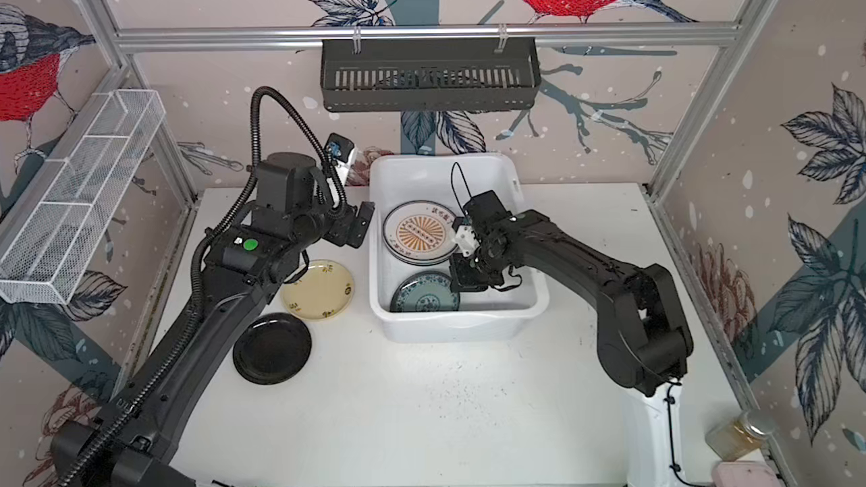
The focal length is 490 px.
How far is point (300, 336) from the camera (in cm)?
96.1
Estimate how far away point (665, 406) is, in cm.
59.4
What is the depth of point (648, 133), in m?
1.15
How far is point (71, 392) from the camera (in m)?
0.84
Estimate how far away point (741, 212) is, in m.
0.94
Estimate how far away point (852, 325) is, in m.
0.72
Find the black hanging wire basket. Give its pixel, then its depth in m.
(386, 75), 1.080 m
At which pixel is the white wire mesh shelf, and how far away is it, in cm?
(38, 266), 70.6 cm
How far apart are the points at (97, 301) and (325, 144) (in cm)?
60.5
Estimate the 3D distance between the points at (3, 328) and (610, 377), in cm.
84.0
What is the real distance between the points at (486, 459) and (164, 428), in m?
0.59
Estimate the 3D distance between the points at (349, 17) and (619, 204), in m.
0.78
